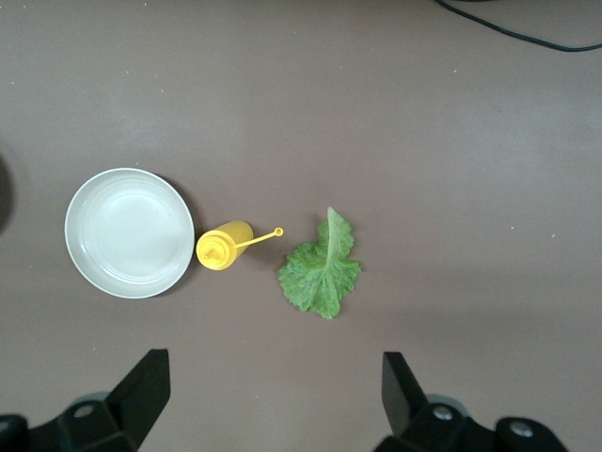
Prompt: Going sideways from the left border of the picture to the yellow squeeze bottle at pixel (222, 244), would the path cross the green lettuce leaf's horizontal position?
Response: no

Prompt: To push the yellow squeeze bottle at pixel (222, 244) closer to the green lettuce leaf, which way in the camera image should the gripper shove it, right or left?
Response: right

